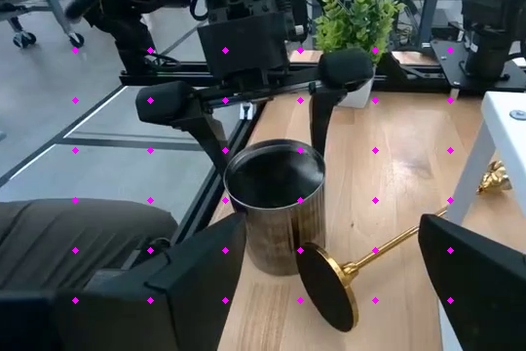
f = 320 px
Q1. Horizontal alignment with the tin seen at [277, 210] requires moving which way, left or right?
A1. left

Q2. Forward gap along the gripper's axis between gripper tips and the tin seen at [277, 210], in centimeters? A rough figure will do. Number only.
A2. 9

